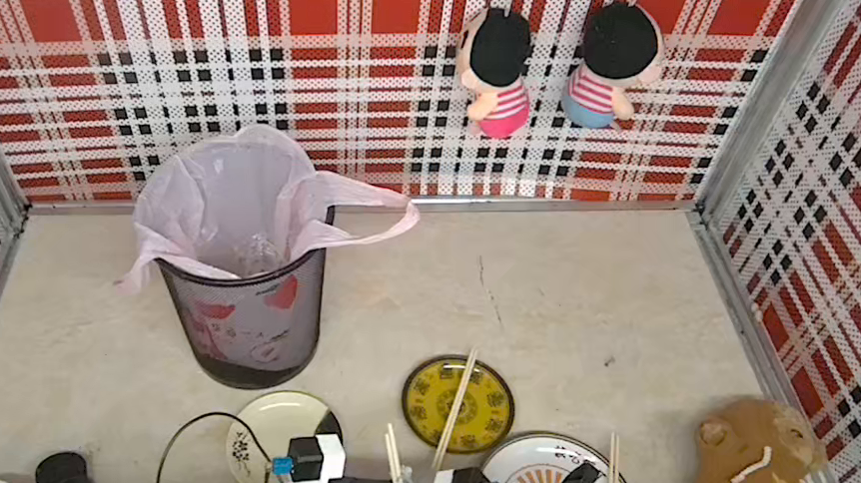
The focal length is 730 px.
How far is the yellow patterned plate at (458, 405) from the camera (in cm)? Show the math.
Endpoints: (402, 405), (514, 405)
Real size ≈ 15.3 cm
Apparent size = 514 − 402 = 112 px
Distance from the camera = focal length × real size ÷ apparent size = 730 × 15.3 ÷ 112 = 99.7 cm
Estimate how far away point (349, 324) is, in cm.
108.8
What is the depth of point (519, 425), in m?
0.956
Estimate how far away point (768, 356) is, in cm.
109.7
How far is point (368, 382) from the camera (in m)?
1.018
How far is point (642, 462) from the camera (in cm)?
93.7
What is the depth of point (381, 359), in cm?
105.1
